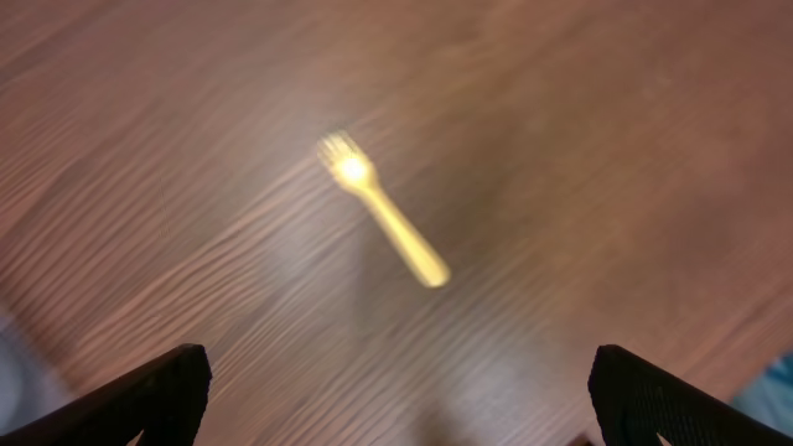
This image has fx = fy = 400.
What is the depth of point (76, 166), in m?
0.337
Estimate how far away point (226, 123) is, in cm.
34.2
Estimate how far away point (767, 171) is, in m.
0.373
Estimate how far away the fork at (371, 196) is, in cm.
35.1
